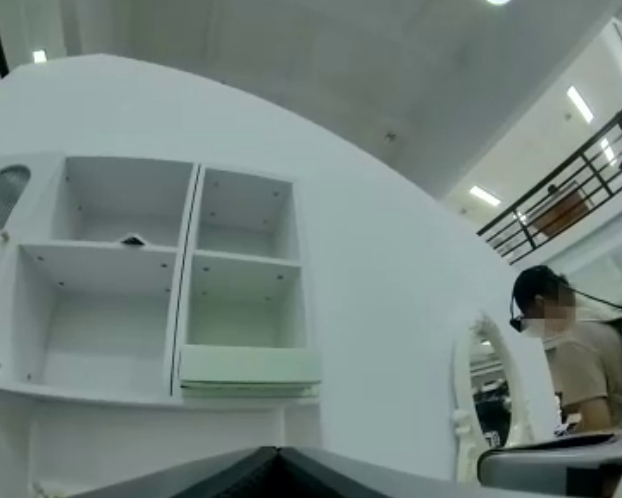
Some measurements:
Q1. Let me know the depth of the point at [362, 155]. Measure in centimeters.
A1. 170.3

Q2. From where this photo was taken, how far away is the point at [212, 109] in centimeters?
A2. 139.2

Q3. Does the point at [397, 354] sit beyond the 50 cm mark from the camera?
A3. yep

Q4. Guess how far the point at [248, 350] is from the lens. Measure in centimeters.
A4. 37.4

Q5. How far into the scene is the point at [116, 112], counting from the camera in centimeters?
A5. 110.8

Q6. Distance of the point at [474, 223] from the lens in centimeters?
A6. 648.0

